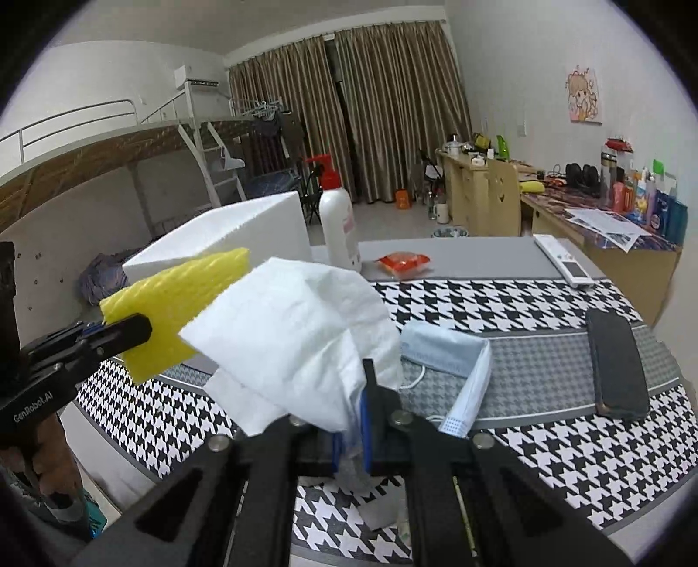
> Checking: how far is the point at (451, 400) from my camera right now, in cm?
21.7 cm.
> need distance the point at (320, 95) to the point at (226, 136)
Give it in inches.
Around 55.7 in, point to point.
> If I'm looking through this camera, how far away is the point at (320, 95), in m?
Estimated at 2.930 m.
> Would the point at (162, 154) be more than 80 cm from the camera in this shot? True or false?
true
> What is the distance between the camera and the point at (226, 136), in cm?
Its depth is about 277.9 cm.
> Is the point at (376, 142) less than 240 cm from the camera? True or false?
false
